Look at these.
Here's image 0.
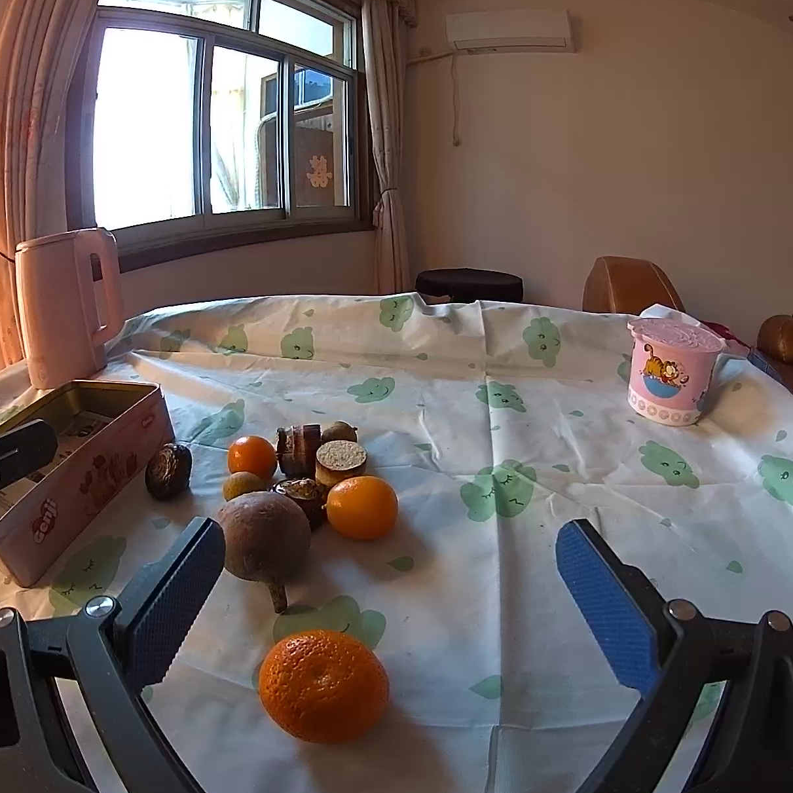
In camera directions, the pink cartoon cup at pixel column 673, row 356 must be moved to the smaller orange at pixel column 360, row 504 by 0.270 m left, 0.095 m down and 0.086 m back.
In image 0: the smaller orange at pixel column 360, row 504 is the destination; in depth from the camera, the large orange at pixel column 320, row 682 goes farther
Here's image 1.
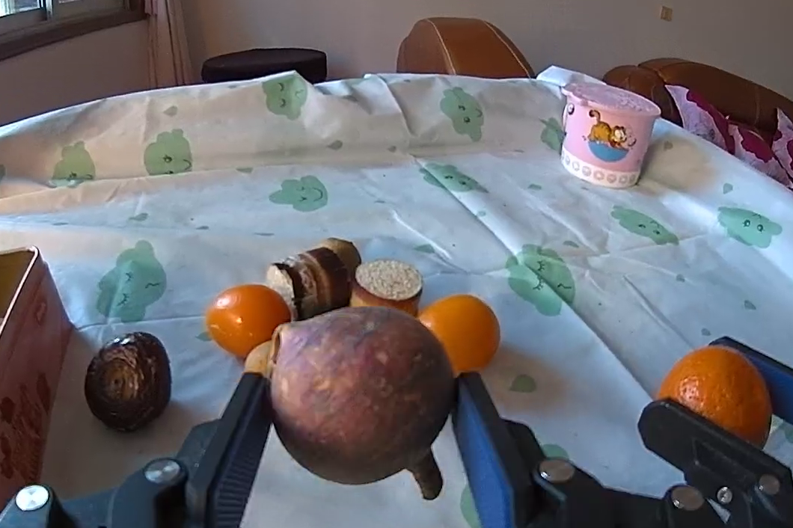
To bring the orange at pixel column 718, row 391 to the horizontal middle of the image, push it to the left.
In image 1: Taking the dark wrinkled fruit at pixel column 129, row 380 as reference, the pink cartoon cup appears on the right side in the photo.
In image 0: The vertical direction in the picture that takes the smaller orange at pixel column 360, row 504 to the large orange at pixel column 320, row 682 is down.
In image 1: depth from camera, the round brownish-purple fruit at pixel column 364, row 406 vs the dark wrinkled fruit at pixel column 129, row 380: closer
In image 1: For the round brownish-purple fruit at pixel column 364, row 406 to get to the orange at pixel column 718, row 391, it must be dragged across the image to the right.
